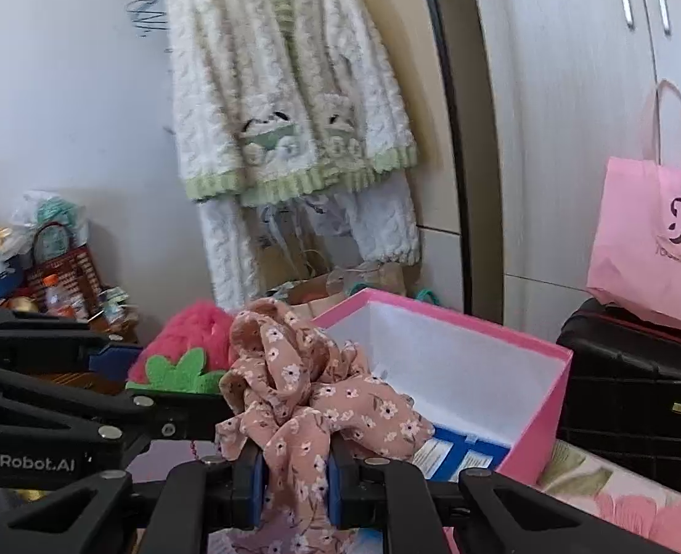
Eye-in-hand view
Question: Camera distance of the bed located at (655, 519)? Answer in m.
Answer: 0.259m

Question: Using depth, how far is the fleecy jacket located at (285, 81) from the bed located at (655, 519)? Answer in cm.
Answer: 96.2cm

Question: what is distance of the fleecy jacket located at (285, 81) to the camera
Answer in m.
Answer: 0.920m

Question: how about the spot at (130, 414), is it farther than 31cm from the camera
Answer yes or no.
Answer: no

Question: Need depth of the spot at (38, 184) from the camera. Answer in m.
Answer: 1.166m

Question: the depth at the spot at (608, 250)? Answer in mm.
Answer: 715mm

